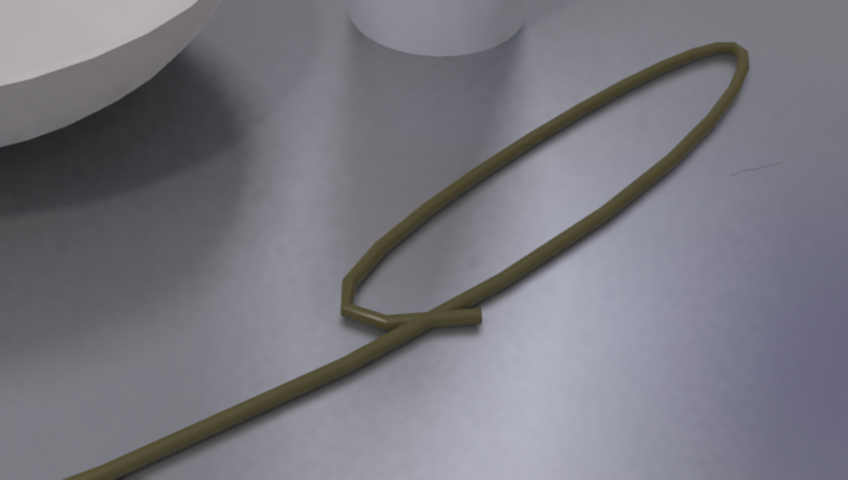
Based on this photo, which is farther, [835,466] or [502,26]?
[502,26]

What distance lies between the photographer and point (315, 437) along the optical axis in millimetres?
234

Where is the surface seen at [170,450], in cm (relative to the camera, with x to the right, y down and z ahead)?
(-5.3, 4.4, 22.7)

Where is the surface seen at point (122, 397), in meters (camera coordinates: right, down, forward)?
(-0.067, 0.035, 0.241)

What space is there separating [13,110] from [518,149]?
0.134 meters

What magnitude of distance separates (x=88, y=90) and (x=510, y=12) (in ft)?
0.468

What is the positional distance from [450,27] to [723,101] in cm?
8.7

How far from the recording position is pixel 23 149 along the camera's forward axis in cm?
30.6

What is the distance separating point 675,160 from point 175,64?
0.156 meters

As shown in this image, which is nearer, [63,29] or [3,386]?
[3,386]

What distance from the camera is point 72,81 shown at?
26.1 cm

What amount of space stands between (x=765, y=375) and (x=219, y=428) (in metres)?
0.124

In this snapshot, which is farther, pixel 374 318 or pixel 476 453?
pixel 374 318

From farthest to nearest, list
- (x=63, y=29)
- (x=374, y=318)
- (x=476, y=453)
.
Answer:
(x=63, y=29) > (x=374, y=318) > (x=476, y=453)

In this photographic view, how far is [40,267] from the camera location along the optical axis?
0.271m

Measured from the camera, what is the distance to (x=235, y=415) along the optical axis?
23.4 cm

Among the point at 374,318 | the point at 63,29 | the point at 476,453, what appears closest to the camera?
the point at 476,453

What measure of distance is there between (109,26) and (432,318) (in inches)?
6.39

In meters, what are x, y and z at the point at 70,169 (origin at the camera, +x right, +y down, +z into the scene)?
(-0.098, -0.020, 0.300)

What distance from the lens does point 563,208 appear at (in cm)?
29.3

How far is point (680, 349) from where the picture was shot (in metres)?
0.256

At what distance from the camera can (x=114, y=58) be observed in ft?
0.868

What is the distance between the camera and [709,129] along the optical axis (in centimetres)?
31.9
